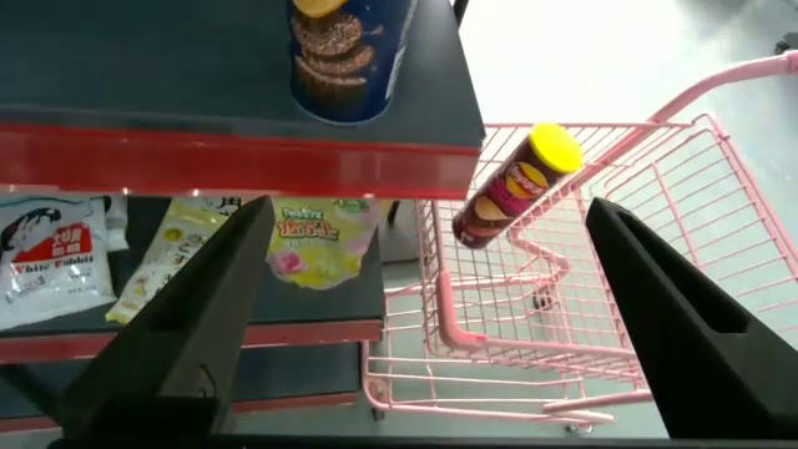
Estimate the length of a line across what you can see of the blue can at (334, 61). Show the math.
Real size ≈ 5.9 cm
Edge pixels: (292, 61), (400, 61)
Apparent size = 400 - 292 = 108 px
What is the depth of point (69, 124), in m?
0.22
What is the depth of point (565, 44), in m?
2.08
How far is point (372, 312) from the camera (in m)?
0.62
